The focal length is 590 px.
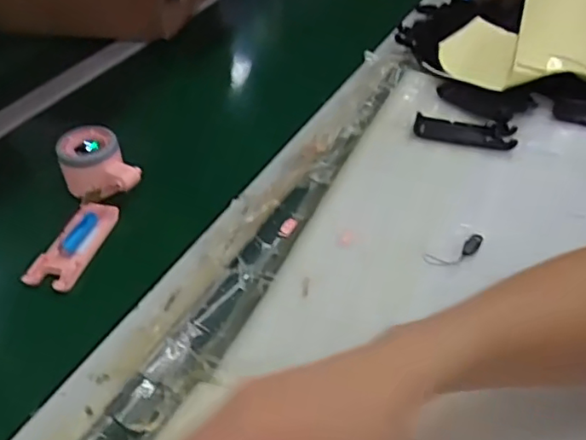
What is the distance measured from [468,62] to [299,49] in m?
0.240

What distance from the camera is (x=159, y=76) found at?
81.2cm

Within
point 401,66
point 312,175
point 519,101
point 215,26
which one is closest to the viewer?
point 312,175

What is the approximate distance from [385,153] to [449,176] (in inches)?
2.72

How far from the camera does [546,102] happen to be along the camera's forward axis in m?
0.666

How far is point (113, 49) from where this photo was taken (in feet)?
2.616

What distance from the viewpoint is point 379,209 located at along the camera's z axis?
21.71 inches

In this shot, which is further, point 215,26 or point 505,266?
point 215,26

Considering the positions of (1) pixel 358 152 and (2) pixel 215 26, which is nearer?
(1) pixel 358 152

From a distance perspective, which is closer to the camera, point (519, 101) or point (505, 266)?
point (505, 266)

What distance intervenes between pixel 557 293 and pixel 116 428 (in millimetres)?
282

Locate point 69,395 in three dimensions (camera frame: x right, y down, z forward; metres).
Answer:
(-0.157, 0.123, 0.404)

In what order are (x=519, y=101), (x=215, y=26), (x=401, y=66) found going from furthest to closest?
(x=215, y=26) > (x=401, y=66) > (x=519, y=101)

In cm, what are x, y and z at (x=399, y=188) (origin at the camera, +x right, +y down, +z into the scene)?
(10.3, -3.1, 57.6)

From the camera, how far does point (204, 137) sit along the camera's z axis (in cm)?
81.5

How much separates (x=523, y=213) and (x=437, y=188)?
0.079m

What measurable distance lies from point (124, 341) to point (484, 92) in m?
0.479

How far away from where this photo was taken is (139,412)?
1.270 ft

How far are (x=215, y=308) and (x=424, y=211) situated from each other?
8.54 inches

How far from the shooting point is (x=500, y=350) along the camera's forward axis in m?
0.318

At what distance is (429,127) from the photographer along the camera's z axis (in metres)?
0.642

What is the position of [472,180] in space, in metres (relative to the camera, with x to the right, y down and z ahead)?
(0.173, -0.038, 0.577)

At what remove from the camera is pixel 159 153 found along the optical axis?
2.526ft
